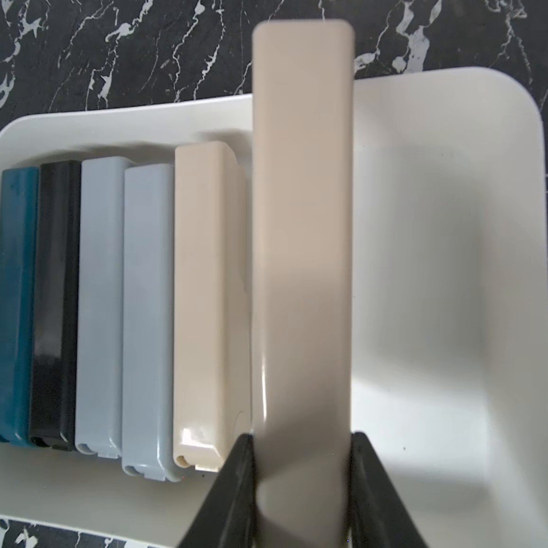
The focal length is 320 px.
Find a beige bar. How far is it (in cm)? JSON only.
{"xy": [301, 52], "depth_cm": 7.8}
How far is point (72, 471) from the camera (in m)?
0.152
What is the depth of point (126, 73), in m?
0.215
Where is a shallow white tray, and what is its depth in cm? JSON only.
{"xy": [453, 356], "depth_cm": 15.4}
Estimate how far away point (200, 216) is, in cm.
14.6
